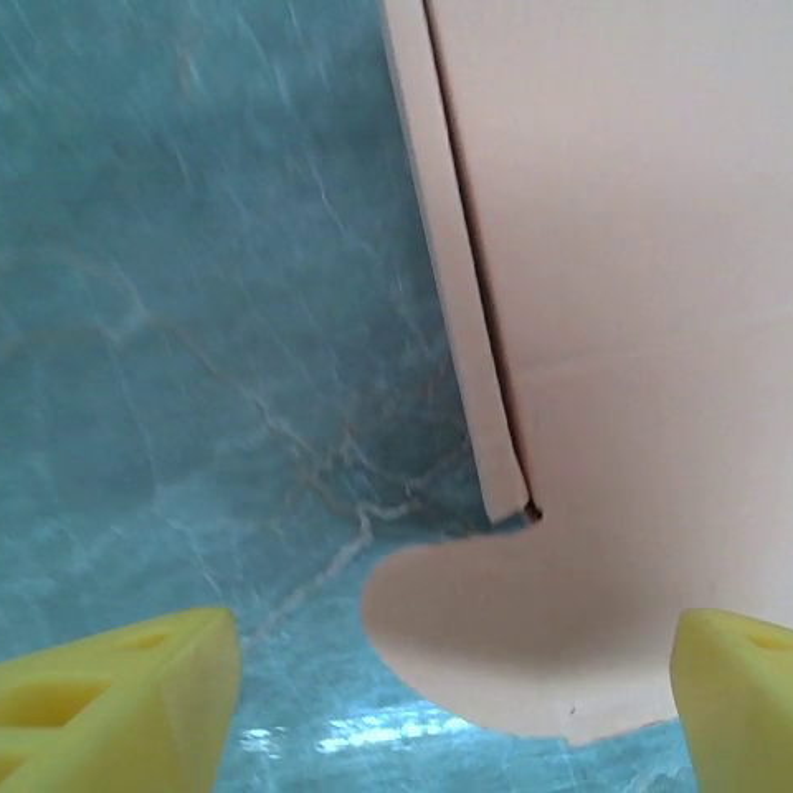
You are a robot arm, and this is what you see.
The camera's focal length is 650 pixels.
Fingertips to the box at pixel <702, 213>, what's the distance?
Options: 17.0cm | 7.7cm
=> 7.7cm
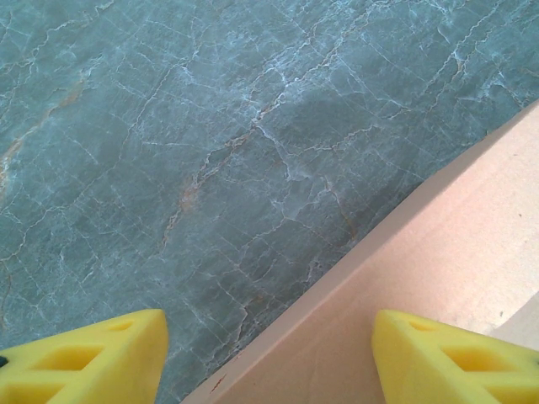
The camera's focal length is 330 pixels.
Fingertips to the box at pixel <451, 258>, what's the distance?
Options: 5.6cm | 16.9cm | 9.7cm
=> 5.6cm
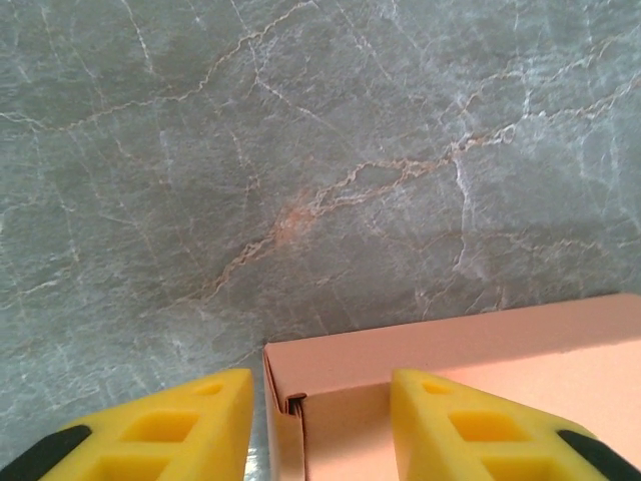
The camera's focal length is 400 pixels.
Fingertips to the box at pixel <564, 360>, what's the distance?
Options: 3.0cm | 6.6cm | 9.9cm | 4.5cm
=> 6.6cm
